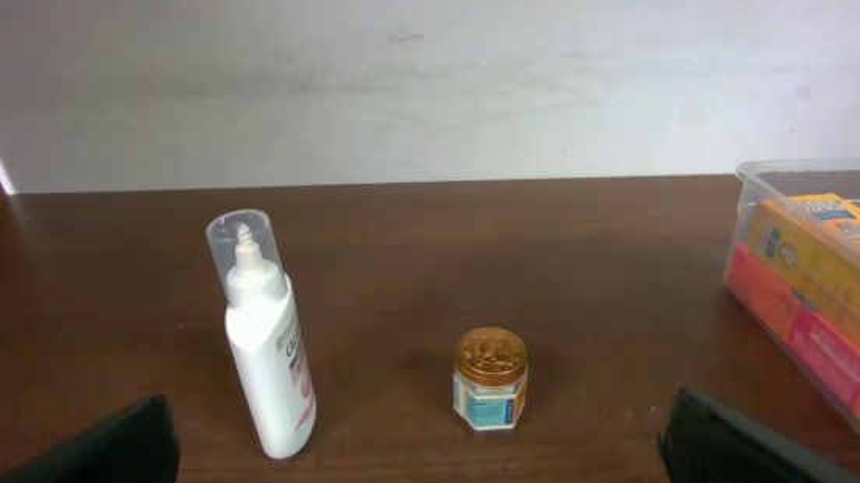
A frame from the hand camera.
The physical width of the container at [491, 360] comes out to 4 cm.
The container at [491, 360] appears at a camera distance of 28 cm.
